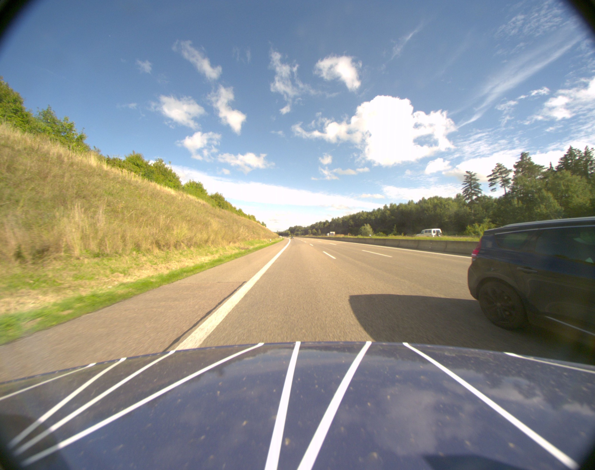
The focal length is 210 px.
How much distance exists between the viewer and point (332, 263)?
11.6m

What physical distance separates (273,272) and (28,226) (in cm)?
856

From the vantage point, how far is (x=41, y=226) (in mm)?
8042

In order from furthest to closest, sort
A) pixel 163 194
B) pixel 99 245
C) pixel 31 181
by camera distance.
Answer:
pixel 163 194, pixel 31 181, pixel 99 245

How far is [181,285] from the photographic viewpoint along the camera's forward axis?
7.43 meters

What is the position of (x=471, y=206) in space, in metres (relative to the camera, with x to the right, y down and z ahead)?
(63.80, -11.33, 77.19)

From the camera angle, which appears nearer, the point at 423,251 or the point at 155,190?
the point at 423,251

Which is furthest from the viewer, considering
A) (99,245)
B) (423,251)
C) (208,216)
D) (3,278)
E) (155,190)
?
(208,216)

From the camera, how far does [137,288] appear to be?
22.1 ft

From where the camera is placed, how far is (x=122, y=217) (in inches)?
525

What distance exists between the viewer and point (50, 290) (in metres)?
6.27

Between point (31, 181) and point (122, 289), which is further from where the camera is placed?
point (31, 181)

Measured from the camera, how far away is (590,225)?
4179 centimetres

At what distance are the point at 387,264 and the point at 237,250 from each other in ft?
59.0

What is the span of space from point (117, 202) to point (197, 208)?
18350 millimetres

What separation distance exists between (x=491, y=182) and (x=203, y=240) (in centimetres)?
9126

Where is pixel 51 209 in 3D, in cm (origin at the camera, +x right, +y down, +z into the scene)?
(-1184, -132, 1001)

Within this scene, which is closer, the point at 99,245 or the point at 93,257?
the point at 93,257

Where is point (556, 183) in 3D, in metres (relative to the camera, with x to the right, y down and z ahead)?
(61.81, -12.91, 50.09)

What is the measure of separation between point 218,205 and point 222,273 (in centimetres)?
4644

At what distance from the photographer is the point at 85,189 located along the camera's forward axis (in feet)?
44.8

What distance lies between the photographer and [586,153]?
223ft

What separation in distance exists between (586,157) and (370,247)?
100240mm
